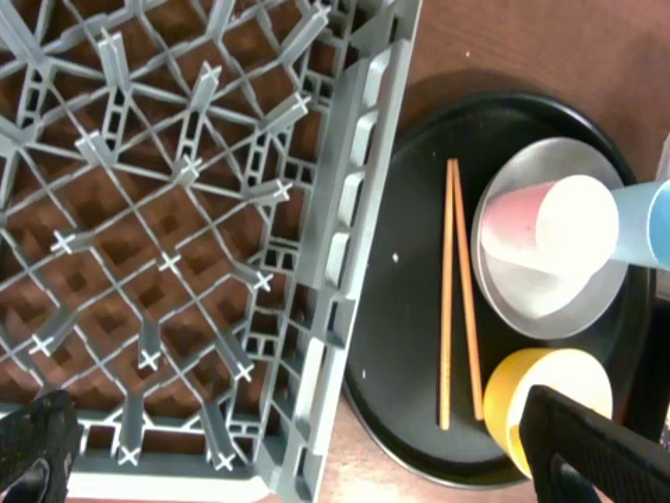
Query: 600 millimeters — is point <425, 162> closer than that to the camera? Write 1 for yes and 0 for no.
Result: 1
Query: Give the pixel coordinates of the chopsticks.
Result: <447, 295>
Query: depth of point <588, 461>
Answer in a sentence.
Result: Point <588, 461> has a depth from the camera of 77 millimeters.
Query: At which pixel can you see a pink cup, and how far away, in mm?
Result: <546, 225>, 370 millimeters
